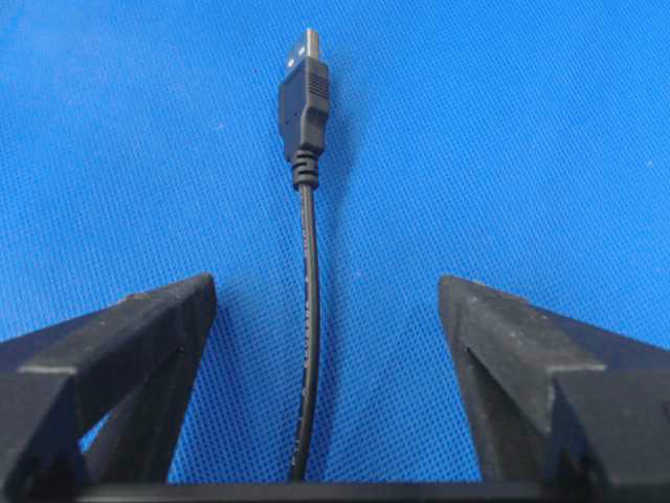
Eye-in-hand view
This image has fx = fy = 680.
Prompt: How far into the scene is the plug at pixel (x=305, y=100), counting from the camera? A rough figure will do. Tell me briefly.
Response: It's about 0.17 m away.

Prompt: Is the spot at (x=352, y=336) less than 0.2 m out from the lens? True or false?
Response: true

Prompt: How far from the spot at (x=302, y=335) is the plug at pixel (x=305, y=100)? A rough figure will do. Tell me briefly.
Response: My estimate is 0.06 m.

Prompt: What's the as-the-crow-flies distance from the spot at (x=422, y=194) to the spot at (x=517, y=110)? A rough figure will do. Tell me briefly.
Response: Approximately 0.04 m.

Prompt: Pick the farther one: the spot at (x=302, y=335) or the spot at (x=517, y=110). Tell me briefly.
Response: Probably the spot at (x=517, y=110).

